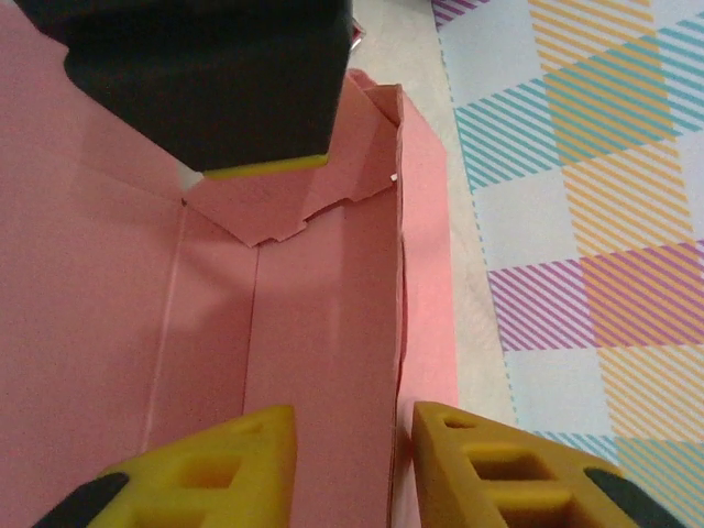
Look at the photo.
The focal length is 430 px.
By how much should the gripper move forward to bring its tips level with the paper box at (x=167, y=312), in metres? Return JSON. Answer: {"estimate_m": 0.077}
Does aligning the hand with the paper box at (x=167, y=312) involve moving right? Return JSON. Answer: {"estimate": false}
